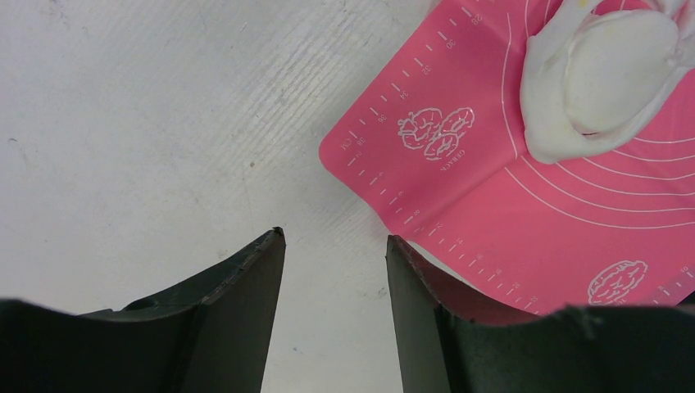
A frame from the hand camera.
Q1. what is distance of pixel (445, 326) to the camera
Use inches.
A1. 2.4 inches.

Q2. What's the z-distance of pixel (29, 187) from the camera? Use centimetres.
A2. 23.8 centimetres.

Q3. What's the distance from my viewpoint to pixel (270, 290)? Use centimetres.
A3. 12.6 centimetres.

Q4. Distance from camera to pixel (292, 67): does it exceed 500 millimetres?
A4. No.

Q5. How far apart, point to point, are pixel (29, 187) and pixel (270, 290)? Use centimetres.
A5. 22.3 centimetres.

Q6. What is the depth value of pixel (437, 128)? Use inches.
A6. 8.6 inches.

